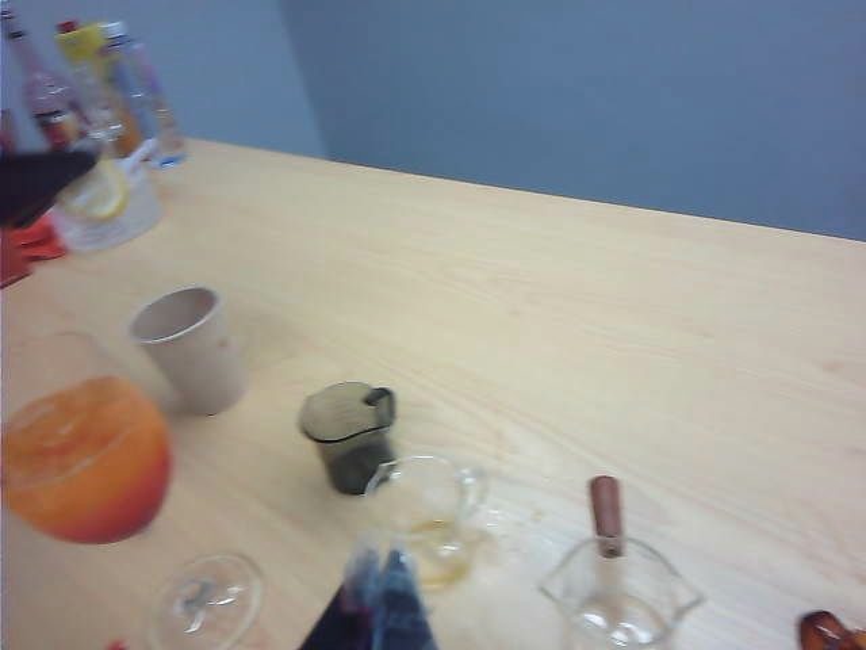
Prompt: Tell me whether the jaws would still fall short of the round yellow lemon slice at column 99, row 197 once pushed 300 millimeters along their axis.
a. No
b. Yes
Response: b

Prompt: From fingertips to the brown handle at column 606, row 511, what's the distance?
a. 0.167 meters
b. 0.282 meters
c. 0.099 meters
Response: b

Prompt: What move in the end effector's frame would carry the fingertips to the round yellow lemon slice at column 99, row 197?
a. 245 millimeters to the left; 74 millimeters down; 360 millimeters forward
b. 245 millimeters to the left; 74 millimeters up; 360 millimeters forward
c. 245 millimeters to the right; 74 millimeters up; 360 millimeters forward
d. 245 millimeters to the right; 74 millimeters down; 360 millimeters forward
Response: a

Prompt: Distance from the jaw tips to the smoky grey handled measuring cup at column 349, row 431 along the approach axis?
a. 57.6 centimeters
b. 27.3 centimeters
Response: b

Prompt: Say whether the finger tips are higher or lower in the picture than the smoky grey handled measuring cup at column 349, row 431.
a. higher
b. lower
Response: b

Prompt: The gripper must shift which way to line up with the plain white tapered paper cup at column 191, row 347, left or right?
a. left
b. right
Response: a

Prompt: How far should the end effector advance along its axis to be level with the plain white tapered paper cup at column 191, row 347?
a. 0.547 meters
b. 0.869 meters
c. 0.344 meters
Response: c

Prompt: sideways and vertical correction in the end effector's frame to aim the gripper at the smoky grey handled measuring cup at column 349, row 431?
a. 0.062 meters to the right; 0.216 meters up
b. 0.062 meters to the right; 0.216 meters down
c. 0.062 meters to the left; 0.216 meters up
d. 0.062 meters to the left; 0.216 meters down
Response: d

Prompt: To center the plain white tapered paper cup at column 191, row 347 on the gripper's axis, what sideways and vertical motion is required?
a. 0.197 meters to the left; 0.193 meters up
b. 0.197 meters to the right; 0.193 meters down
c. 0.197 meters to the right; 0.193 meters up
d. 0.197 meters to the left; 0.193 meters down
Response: d

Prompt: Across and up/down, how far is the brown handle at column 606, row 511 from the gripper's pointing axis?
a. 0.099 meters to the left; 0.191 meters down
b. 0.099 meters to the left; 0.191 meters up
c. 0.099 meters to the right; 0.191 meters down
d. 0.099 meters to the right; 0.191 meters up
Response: c

